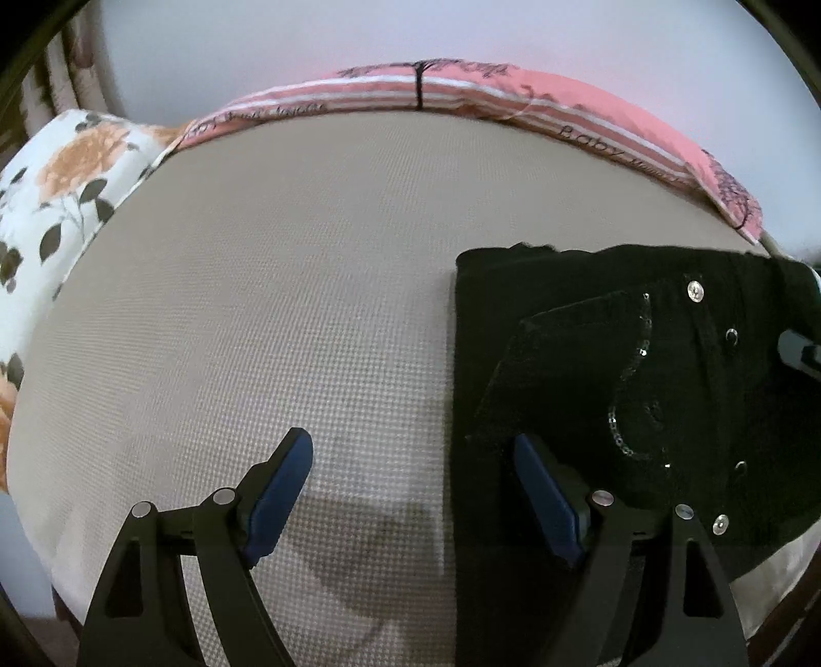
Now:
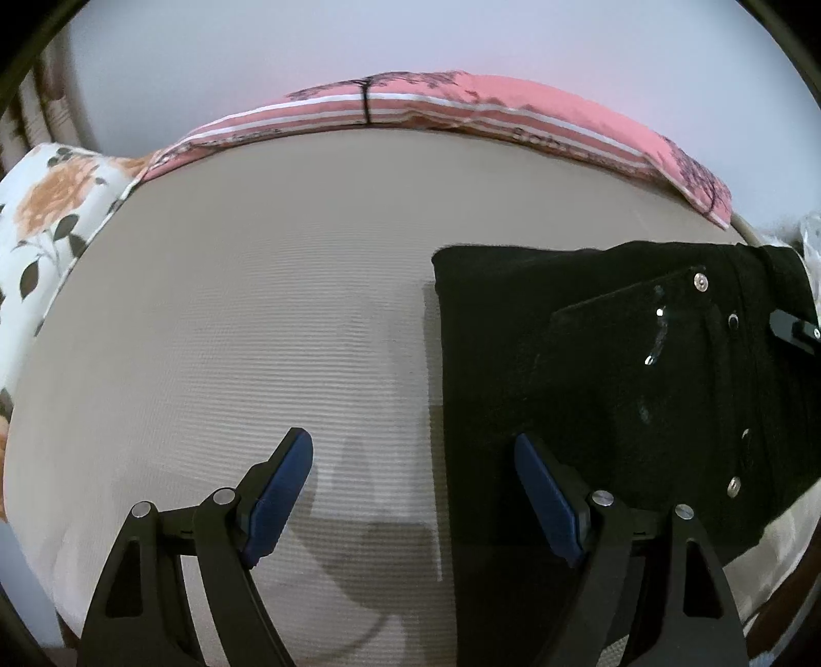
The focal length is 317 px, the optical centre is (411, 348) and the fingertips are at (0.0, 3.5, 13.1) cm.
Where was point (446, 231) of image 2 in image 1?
[491, 227]
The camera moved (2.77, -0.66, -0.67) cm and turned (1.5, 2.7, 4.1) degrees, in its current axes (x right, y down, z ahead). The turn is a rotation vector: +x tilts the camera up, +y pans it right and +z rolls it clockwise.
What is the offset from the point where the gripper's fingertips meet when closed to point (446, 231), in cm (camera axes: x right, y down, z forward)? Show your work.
Match in image 1: (491, 227)
Lens distortion: too large to triangulate
Depth ≈ 23.9 cm
Right of the camera ≈ 2.8 cm
Down from the camera ≈ -9.3 cm
From the fingertips = (right, down, depth) − fingertips = (2.8, -9.3, 23.9) − (0.0, 3.5, 13.1) = (2.8, -12.8, 10.8) cm
Would closing now pinch that exact spot? no
